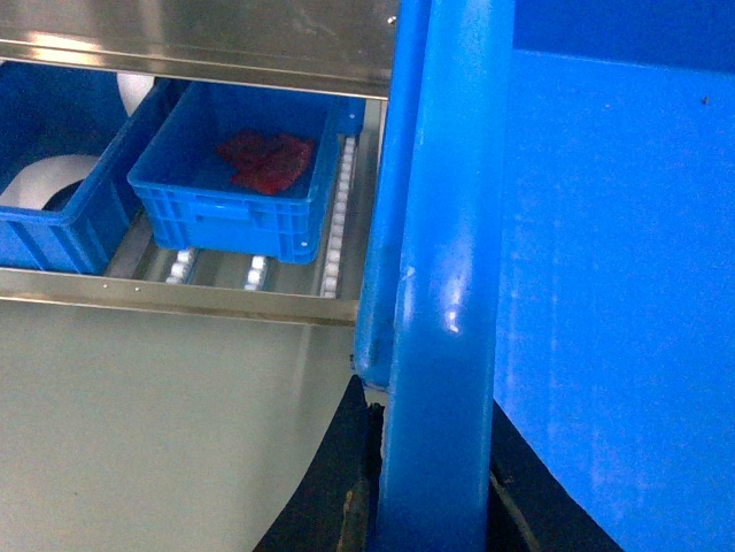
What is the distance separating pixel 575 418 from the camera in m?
0.222

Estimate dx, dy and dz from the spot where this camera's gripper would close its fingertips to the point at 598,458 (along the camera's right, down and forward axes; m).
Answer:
(0.095, 0.058, 0.117)

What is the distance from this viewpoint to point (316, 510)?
0.064 meters

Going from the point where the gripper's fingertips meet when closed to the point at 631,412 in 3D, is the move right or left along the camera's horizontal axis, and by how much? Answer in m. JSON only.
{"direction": "right", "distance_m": 0.114}

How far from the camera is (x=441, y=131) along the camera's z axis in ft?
0.245

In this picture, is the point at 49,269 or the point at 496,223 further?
the point at 49,269

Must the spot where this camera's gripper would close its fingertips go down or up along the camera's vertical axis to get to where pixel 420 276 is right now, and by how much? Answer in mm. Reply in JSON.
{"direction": "up", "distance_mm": 24}

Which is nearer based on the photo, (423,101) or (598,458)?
(423,101)

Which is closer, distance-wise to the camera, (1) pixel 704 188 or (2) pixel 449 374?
(2) pixel 449 374

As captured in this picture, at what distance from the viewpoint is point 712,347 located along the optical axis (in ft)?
0.788

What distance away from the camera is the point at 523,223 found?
0.812 feet

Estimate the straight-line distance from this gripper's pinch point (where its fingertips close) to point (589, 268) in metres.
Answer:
0.177

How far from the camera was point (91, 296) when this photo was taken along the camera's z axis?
80.4cm

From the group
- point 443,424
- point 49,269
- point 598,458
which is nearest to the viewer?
point 443,424

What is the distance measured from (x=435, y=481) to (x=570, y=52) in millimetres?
279

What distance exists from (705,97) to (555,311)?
15.9cm

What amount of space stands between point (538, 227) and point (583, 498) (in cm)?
13.4

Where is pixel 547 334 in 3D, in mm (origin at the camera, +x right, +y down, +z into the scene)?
(85, 24, 233)

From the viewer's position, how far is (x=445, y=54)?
79 millimetres

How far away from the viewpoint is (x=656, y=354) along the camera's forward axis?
0.767 ft

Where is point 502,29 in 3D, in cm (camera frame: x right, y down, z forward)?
(2.1, -4.5, 8.0)

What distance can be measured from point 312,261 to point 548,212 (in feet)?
2.264

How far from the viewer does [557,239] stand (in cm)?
24.6

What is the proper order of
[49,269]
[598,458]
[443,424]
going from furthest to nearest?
[49,269] > [598,458] > [443,424]

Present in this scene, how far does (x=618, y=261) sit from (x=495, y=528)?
207 millimetres

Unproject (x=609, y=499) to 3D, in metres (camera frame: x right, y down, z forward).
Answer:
(0.107, 0.099, 0.214)

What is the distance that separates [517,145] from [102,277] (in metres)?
0.781
